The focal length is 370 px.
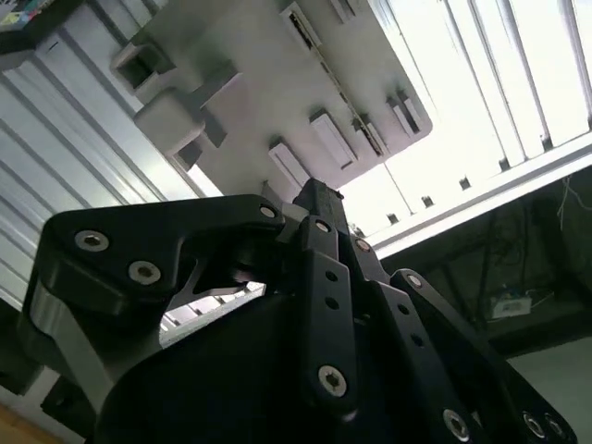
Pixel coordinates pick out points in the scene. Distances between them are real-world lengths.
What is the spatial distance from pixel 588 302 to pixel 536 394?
5.785 ft

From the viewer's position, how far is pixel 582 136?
1.105 feet

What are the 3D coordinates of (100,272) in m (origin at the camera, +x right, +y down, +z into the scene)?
(-0.037, 0.010, 0.069)

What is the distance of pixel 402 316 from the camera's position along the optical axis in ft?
0.301

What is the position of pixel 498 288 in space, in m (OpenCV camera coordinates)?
(0.793, 0.268, 1.416)

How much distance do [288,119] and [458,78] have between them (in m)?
0.153

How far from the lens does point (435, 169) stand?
364 mm

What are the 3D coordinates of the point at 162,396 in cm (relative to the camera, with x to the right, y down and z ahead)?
(-2.1, 2.8, 5.7)

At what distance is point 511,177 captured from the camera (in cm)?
36.2

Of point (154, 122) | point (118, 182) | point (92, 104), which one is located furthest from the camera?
point (118, 182)

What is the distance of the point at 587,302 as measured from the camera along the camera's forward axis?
143.4cm

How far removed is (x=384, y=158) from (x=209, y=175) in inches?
6.78

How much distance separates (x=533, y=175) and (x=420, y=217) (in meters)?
0.115

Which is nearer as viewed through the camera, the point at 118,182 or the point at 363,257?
the point at 363,257

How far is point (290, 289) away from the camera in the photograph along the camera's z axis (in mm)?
100

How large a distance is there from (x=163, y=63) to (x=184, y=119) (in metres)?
0.141

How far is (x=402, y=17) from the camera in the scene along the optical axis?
29.3 centimetres

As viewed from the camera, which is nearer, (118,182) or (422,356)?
(422,356)

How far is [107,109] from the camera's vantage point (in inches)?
13.57

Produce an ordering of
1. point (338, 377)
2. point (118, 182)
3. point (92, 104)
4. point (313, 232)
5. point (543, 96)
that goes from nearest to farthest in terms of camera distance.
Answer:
point (338, 377), point (313, 232), point (543, 96), point (92, 104), point (118, 182)

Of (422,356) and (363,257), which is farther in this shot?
(363,257)

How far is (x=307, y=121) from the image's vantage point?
13.10 inches
